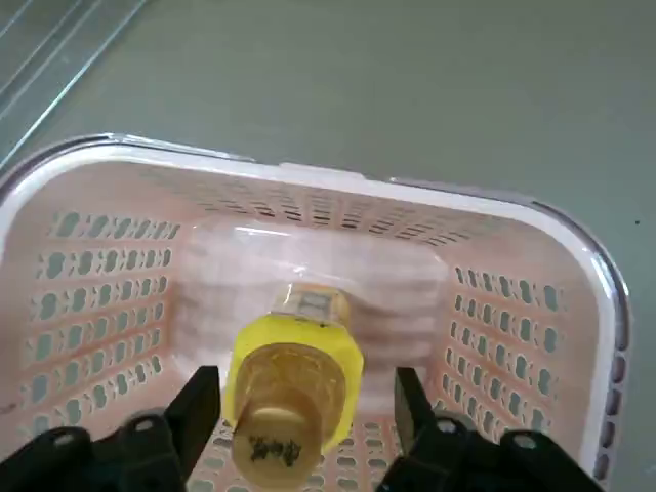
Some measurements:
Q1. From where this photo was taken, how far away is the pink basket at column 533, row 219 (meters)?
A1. About 0.18 meters.

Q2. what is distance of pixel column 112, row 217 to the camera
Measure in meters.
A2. I'd say 0.23 meters.

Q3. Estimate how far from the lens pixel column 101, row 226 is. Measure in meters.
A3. It's roughly 0.23 meters from the lens.

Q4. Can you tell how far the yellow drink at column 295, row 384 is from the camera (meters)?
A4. Depth: 0.15 meters.

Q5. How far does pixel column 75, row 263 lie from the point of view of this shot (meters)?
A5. 0.22 meters.

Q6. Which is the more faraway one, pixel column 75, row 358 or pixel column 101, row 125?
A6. Pixel column 101, row 125 is farther.

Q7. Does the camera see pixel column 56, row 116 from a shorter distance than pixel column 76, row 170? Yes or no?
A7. no

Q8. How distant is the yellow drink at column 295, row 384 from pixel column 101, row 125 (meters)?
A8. The distance is about 0.32 meters.

